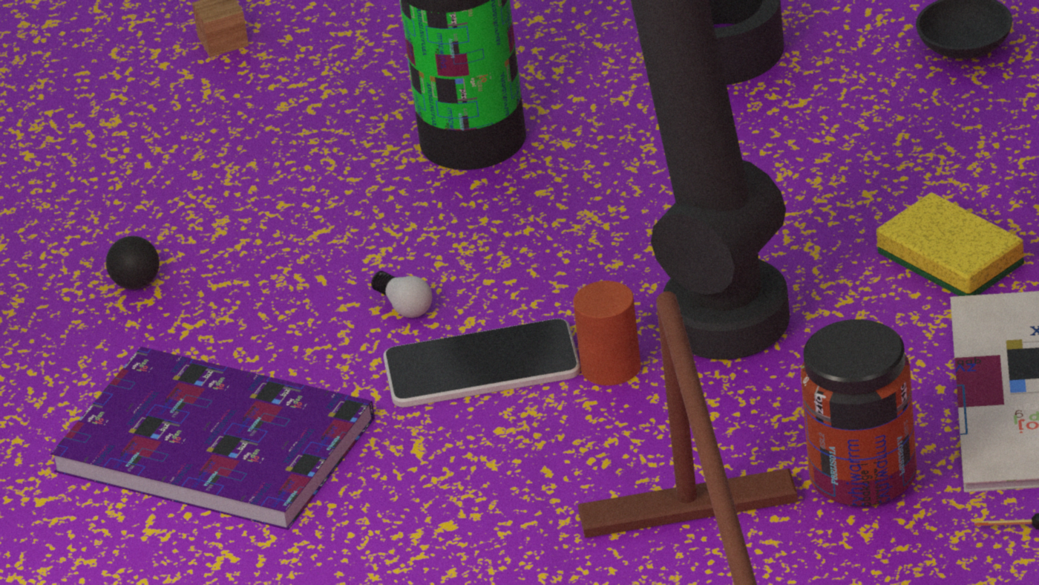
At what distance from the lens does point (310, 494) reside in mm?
3700

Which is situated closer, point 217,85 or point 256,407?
point 256,407

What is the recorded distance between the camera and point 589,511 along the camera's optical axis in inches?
143.21

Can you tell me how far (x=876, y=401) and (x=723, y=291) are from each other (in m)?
0.238

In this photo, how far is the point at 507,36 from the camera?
3968 millimetres

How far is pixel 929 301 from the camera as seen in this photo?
12.519 ft

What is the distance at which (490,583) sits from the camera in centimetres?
360.2

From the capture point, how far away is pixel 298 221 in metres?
3.983

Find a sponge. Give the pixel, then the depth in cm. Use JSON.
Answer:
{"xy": [950, 246], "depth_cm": 382.9}

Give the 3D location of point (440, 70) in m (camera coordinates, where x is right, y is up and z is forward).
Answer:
(-0.064, 0.178, 3.960)

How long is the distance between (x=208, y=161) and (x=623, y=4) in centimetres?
39.0

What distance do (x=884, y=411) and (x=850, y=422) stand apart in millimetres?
26

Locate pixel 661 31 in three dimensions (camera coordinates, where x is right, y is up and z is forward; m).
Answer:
(0.105, 0.192, 3.635)

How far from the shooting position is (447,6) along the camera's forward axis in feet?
12.858

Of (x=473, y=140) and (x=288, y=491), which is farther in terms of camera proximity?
(x=473, y=140)

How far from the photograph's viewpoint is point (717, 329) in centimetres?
376.3

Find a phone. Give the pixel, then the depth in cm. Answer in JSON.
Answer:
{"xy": [481, 362], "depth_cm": 379.8}

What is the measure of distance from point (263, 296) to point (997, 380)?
0.598 m
